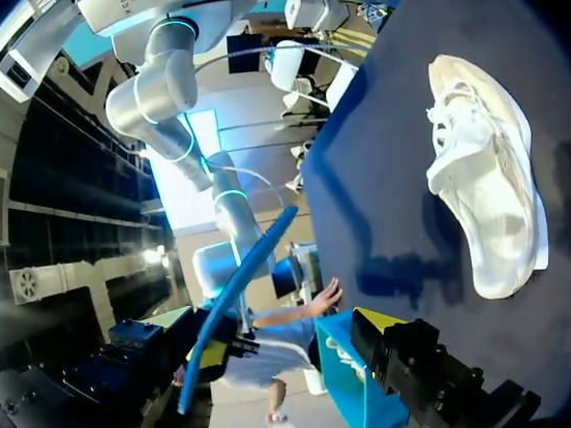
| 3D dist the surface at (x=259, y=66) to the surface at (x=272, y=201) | 1.67 m. |
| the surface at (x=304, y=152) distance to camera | 1.79 m. |
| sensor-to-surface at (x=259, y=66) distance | 2.21 m. |
